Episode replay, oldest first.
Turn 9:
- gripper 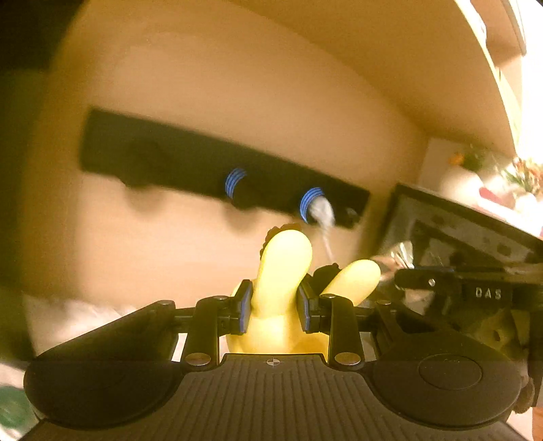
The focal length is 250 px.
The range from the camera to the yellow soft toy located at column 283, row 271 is 126 mm.
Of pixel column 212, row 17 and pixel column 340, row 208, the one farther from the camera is pixel column 340, row 208.
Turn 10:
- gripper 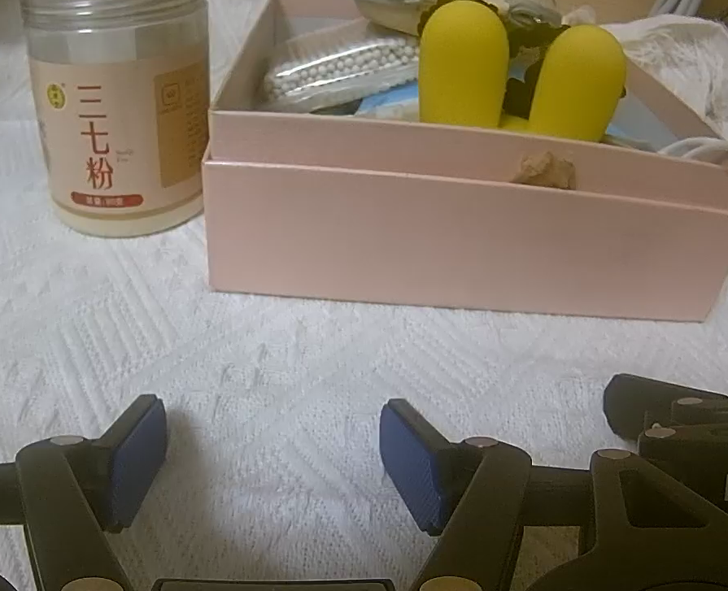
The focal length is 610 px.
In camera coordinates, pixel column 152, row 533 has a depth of 136 mm.
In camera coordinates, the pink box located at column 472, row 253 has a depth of 205 mm.
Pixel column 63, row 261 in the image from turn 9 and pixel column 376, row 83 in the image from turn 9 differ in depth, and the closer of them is pixel column 63, row 261 in the image from turn 9.
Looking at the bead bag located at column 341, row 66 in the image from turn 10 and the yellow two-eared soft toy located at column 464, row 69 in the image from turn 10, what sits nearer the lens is the yellow two-eared soft toy.
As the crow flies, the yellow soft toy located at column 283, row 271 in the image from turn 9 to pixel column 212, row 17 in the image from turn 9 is 347 mm.
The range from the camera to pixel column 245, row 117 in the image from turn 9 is 331 mm.
